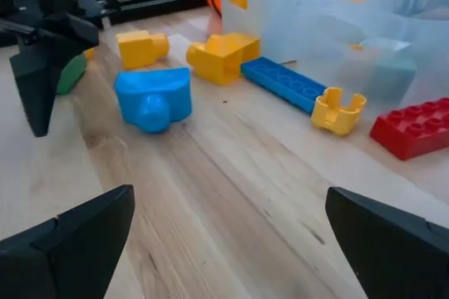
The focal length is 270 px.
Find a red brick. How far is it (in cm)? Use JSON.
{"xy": [421, 125], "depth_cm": 18.4}
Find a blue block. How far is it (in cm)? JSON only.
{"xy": [155, 95], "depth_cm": 21.5}
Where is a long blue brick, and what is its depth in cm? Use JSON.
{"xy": [285, 81], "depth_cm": 25.6}
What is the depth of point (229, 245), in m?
0.149
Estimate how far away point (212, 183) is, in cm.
18.3
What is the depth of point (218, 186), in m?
0.181
